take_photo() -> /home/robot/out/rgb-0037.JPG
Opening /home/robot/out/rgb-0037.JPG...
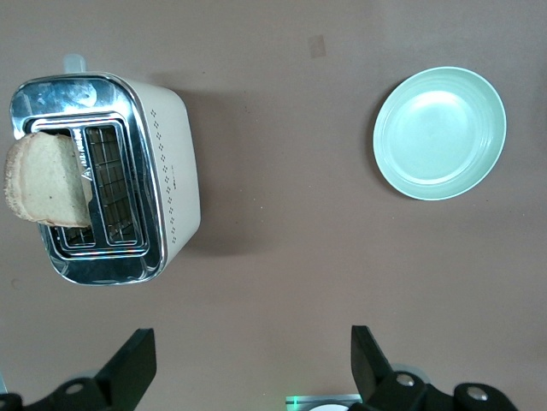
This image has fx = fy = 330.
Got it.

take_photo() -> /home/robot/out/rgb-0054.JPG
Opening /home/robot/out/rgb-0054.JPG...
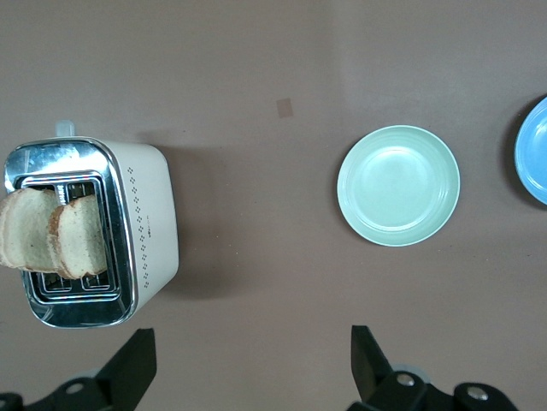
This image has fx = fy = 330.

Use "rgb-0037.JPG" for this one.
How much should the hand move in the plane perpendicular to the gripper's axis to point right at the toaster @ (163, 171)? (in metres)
0.127 metres left, 0.086 metres up
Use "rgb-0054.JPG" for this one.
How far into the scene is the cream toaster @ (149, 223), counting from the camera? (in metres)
approx. 0.477 metres
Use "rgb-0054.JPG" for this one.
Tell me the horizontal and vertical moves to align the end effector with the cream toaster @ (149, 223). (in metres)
0.173 metres left, 0.014 metres up
